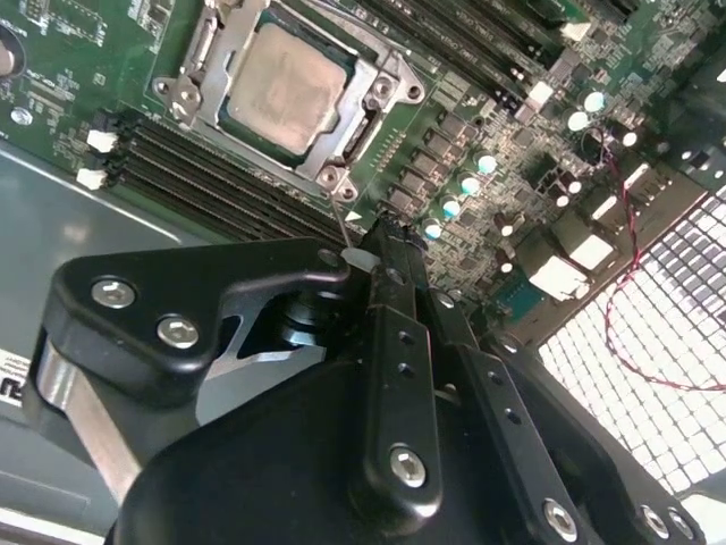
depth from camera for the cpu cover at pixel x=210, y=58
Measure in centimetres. approx. 18 cm
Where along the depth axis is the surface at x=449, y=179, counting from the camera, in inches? approx. 8 in
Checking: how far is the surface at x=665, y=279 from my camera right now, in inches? approx. 7 in
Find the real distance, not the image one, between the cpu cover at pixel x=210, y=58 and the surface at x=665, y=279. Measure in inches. approx. 8 in
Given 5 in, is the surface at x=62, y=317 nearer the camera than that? yes
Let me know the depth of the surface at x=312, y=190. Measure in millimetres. approx. 219 mm
